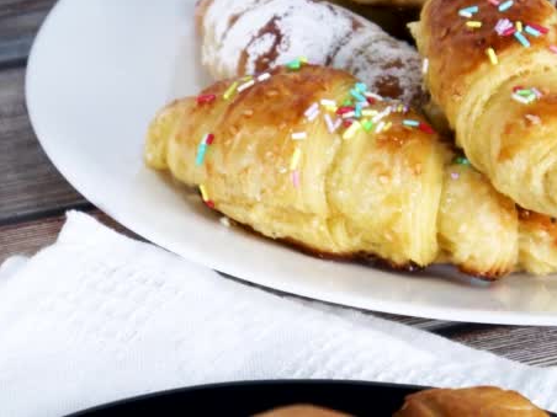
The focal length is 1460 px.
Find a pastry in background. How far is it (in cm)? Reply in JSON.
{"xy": [308, 164], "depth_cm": 40.5}
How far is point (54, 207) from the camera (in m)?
0.465
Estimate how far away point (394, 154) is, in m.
0.399
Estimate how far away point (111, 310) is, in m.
0.393
